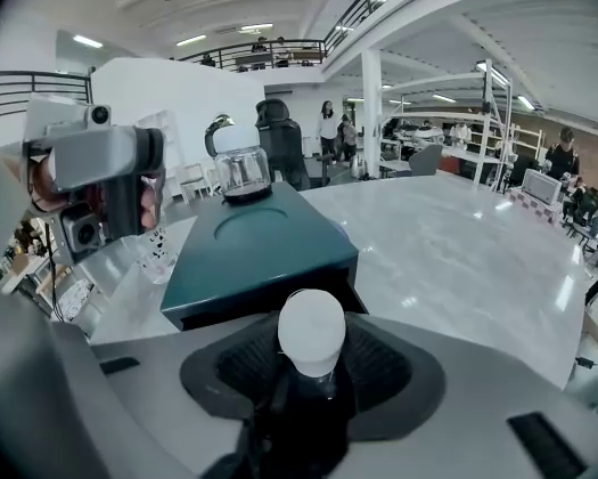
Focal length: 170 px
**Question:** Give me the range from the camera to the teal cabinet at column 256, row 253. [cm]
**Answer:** 14.8 cm.

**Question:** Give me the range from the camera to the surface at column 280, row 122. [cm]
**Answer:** 108.4 cm.

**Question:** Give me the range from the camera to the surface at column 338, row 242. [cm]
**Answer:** 14.7 cm.

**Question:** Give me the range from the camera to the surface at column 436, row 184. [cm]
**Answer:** 51.8 cm.

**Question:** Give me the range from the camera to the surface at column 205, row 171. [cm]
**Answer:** 303.5 cm.

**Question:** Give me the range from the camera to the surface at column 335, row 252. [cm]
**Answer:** 13.7 cm.

